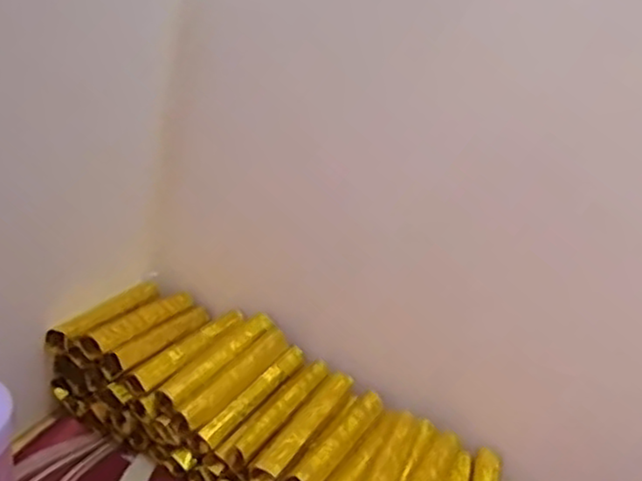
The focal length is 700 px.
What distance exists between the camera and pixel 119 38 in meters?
0.553

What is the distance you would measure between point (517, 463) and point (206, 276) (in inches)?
15.41

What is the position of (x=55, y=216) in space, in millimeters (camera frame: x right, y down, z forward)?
(-244, -22, 649)

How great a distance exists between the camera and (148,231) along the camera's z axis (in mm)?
741

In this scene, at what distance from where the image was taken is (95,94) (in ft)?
1.887

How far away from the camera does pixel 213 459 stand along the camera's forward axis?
57.2 centimetres

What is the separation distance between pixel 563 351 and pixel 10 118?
54.3 centimetres

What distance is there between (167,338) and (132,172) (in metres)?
0.164

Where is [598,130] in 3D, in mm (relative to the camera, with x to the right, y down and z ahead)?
(290, -115, 725)

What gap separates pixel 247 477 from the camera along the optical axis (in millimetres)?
554

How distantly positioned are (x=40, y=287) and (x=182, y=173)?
178 millimetres

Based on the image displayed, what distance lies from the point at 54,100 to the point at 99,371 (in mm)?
227

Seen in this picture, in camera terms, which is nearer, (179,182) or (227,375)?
(227,375)

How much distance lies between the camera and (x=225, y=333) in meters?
0.650

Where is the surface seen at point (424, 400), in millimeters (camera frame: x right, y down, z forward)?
(107, 164, 715)

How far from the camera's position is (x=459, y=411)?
0.703 metres

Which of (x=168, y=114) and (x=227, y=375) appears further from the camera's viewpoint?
(x=168, y=114)

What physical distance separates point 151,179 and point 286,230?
0.638 ft

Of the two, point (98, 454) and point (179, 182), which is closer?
point (98, 454)

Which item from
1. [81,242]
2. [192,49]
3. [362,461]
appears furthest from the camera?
[81,242]

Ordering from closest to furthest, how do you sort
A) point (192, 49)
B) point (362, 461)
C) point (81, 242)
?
point (362, 461), point (192, 49), point (81, 242)

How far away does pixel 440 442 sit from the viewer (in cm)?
58.7

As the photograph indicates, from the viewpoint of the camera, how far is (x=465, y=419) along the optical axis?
2.296 feet
